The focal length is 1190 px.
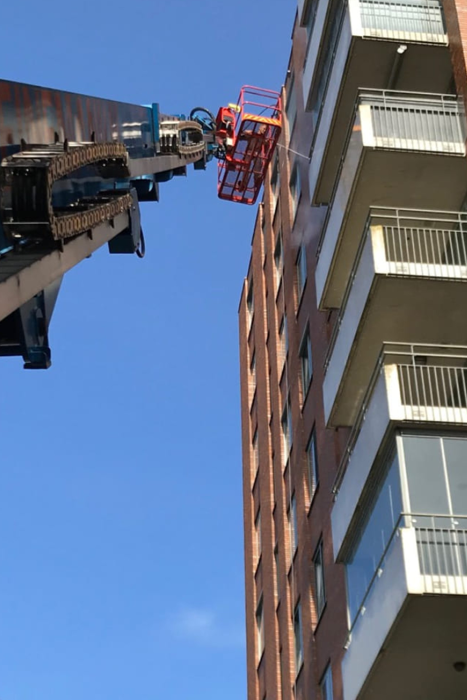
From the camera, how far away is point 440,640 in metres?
16.0

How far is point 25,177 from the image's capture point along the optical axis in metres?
15.9

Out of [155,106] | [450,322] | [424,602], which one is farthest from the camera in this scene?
[155,106]

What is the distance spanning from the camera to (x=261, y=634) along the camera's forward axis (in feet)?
110

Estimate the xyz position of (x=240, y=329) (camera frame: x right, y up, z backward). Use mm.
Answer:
(261, 788, -44933)

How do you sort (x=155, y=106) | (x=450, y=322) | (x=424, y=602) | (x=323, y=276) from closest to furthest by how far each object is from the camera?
(x=424, y=602) < (x=450, y=322) < (x=323, y=276) < (x=155, y=106)

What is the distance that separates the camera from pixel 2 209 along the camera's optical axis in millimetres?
16069

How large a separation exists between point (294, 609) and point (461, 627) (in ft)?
41.3

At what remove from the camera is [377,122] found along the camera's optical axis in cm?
2048

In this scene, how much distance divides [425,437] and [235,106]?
24.9 m

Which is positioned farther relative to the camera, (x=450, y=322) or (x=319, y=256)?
(x=319, y=256)

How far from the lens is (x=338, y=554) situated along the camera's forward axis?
19255 millimetres

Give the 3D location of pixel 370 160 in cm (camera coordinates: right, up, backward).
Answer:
(234, 323, -2031)

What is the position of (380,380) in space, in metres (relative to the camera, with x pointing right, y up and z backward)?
(2.17, -0.45, -17.64)

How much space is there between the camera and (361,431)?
18.4 metres

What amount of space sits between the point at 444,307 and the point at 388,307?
0.91 metres

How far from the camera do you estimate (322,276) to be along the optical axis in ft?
76.3

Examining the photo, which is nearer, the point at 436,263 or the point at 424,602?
the point at 424,602

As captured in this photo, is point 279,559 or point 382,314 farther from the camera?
point 279,559

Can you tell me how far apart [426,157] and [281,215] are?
16881mm

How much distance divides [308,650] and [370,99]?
11.7m

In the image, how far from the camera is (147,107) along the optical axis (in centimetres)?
2778

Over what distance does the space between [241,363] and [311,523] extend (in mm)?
17645
